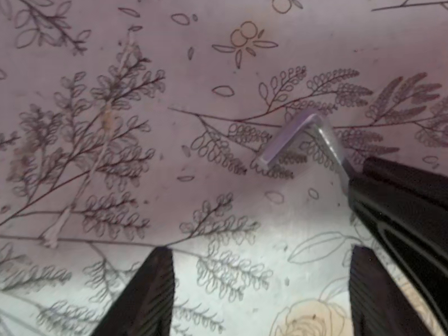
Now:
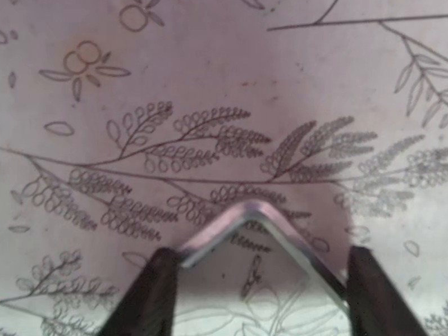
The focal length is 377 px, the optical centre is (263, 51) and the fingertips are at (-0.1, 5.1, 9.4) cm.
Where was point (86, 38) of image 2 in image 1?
[248, 19]
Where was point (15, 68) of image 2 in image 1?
[193, 44]
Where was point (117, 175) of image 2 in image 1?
[264, 127]
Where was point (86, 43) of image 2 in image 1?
[247, 23]
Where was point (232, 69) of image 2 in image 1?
[347, 40]
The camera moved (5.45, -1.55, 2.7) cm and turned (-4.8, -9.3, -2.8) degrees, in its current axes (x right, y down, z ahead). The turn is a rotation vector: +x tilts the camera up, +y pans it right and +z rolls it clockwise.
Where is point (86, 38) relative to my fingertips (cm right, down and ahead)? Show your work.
Same point in image 1: (248, 19)
Lens distortion: small
Without the rotation = (248, 19) rotated by (4.8, 9.3, 2.8) degrees = (312, -13)
Shift in x = 312 - 86 = 226 px
Pixels from centre = 312 - 263 = 49 px
Depth = (focal length × move right - pixels from centre × move ahead) / shift = (377 × 5.45 - 49 × 2.7) / 226 = (2054.65 - 132.3) / 226 = 1922.35 / 226 = 8.5 cm
Right of the camera = (x - centre x) × depth / focal length = (86 - 263) × 8.5 / 377 = -4.0 cm
Down from the camera = (y - centre y) × depth / focal length = (38 - 51) × 8.5 / 377 = -0.3 cm
Offset = (right, down, depth) - fingertips = (-4.0, -0.3, 8.5) - (-0.1, 5.1, 9.4) = (-3.9, -5.4, -0.9) cm
Between the fingers? no
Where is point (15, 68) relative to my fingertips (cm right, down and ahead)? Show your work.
Same point in image 1: (193, 44)
Lens distortion: small
Without the rotation = (193, 44) rotated by (4.8, 9.3, 2.8) degrees = (256, 11)
Shift in x = 256 - 15 = 241 px
Pixels from centre = 256 - 263 = -7 px
Depth = (focal length × move right - pixels from centre × move ahead) / shift = (377 × 5.45 - (-7) × 2.7) / 241 = (2054.65 - (-18.9)) / 241 = 2073.55 / 241 = 8.6 cm
Right of the camera = (x - centre x) × depth / focal length = (15 - 263) × 8.6 / 377 = -5.7 cm
Down from the camera = (y - centre y) × depth / focal length = (68 - 51) × 8.6 / 377 = 0.4 cm
Offset = (right, down, depth) - fingertips = (-5.7, 0.4, 8.6) - (-0.1, 5.1, 9.4) = (-5.6, -4.7, -0.8) cm
Between the fingers? no
